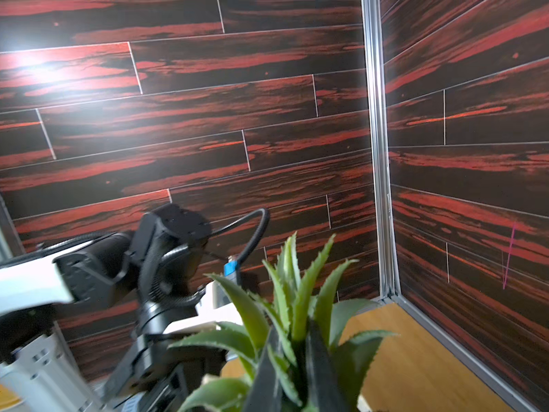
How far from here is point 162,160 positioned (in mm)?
640

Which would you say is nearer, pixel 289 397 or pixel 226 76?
pixel 289 397

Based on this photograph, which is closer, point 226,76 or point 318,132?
point 226,76

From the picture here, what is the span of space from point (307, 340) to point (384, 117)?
750 mm

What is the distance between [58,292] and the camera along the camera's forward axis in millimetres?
294

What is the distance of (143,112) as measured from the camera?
2.002ft

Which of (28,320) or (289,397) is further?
(28,320)

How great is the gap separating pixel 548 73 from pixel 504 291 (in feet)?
1.23

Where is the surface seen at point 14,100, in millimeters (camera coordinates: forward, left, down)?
(560, 593, -225)

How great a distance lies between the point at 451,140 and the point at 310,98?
1.233ft

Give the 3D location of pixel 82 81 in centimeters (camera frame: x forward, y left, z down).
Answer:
(57.6, 45.8, -27.7)

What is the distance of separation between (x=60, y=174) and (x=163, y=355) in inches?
24.81

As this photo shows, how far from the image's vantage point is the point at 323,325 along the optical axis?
3.52 inches

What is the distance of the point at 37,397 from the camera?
1.172 ft

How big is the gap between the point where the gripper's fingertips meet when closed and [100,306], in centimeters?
29.2

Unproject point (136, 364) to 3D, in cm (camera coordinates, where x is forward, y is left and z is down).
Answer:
(20.0, 11.5, 12.3)

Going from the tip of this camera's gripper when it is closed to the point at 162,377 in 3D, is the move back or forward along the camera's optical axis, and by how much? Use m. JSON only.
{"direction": "forward", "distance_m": 0.112}

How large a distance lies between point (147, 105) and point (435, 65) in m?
0.69

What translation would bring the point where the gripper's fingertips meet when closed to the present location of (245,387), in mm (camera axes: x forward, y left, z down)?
(1, 18, 20)

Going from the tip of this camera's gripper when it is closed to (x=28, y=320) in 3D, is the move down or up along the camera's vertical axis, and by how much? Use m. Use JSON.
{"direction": "down", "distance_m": 0.105}

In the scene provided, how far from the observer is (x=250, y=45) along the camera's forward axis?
62.1 cm

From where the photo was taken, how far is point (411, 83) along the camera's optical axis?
0.56m

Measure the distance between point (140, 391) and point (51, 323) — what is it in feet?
0.98

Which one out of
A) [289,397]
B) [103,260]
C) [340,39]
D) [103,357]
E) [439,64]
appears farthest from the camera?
[103,357]

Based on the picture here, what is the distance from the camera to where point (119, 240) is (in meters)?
0.30

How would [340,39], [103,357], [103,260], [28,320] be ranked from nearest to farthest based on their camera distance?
[103,260] < [28,320] < [340,39] < [103,357]

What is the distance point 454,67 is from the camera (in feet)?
1.44
